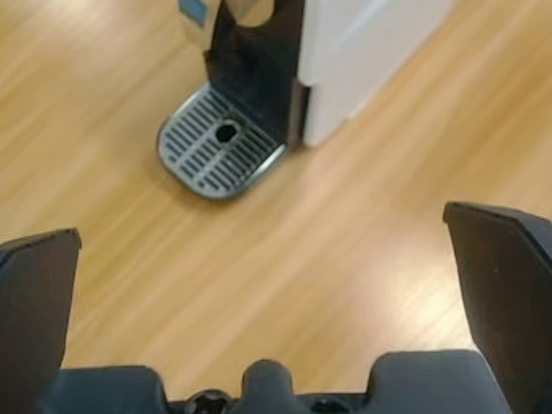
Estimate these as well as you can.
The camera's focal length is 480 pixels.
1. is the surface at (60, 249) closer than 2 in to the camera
no
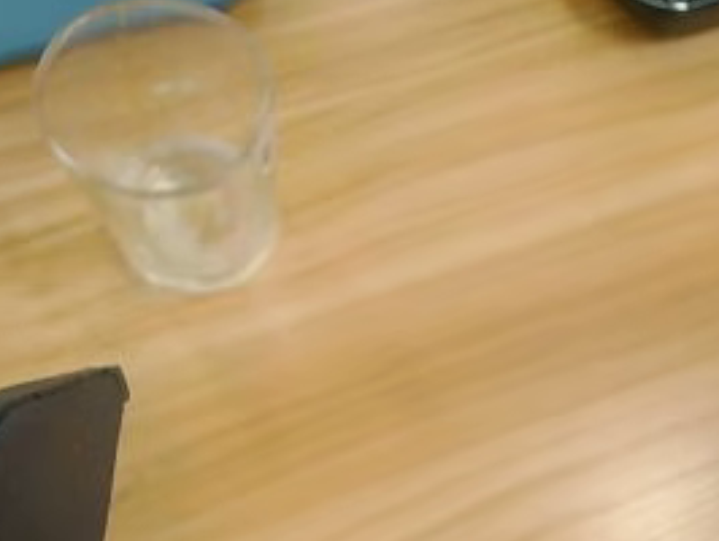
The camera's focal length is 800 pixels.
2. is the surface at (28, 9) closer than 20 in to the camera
yes
